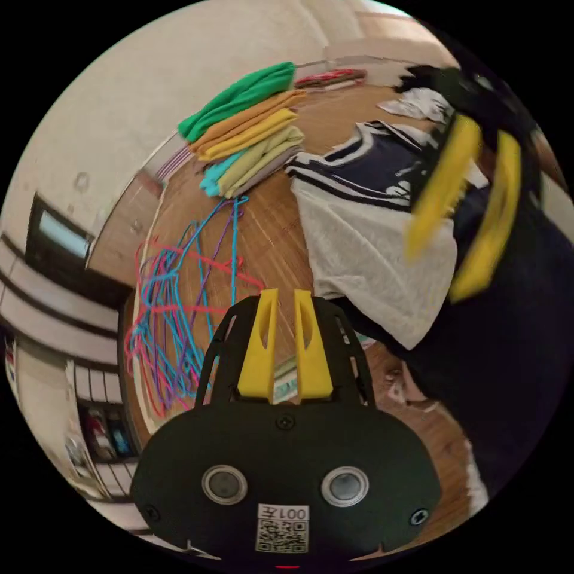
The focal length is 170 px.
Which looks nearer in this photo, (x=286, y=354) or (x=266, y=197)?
(x=286, y=354)

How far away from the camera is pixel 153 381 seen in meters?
0.291

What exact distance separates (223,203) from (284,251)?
274mm

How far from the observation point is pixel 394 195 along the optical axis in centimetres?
21.0

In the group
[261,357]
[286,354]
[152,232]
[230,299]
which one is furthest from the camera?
[152,232]

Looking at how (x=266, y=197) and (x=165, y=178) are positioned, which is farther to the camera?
(x=165, y=178)

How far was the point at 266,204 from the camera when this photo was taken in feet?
1.115

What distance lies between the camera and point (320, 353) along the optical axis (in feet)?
0.250

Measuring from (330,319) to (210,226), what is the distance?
0.437 m

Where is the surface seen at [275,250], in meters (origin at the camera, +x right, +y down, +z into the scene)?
(-0.026, -0.068, 0.279)

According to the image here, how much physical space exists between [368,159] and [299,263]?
27.6 cm

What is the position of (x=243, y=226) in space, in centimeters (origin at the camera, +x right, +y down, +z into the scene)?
(-10.3, -13.8, 34.2)

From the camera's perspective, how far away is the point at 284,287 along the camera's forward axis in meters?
0.246

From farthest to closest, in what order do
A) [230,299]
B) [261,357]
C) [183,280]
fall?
1. [183,280]
2. [230,299]
3. [261,357]

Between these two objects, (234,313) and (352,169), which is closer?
(234,313)

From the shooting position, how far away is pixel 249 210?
0.361m

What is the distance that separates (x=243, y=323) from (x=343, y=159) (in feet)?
1.294

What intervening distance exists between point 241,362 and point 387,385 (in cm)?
75.3

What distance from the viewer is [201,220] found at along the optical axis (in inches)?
17.66

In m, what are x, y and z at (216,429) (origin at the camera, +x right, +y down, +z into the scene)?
(-0.025, 0.047, 0.041)

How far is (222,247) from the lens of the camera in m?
0.344

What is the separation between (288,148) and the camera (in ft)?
1.127

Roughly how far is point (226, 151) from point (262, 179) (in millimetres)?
124
